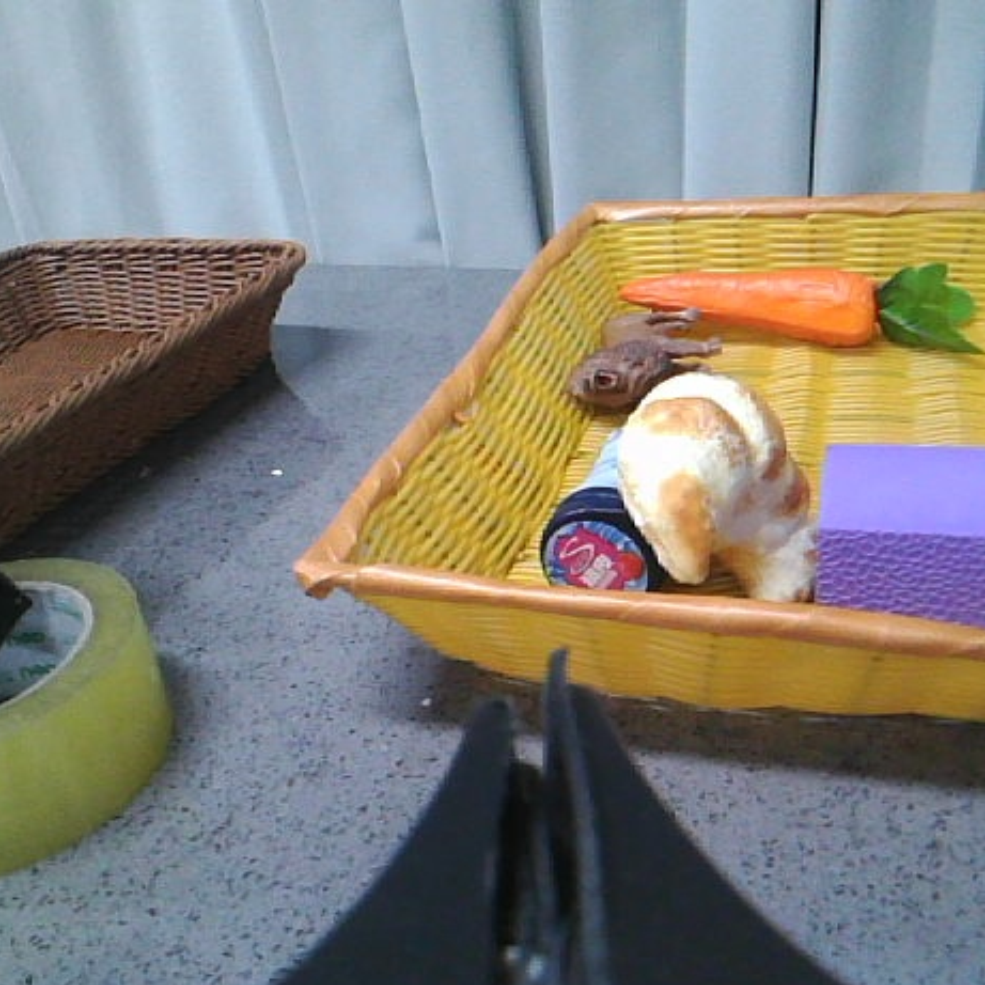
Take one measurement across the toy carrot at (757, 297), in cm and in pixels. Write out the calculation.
Physical span: about 19.0 cm
Edges: (622, 291), (972, 308)
Span in pixels = sqrt((972 - 622)^2 + (308 - 291)^2) = 350 px
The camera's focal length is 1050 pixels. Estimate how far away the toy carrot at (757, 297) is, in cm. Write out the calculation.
Distance = focal length * physical span / span in pixels = 1050 * 19.0 / 350 = 57.0 cm
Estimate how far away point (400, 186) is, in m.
0.816
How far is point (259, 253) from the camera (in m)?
0.672
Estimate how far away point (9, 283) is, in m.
0.720
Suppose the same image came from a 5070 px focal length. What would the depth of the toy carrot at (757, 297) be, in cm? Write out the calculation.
Distance = focal length * physical span / span in pixels = 5070 * 19.0 / 350 = 275.2 cm
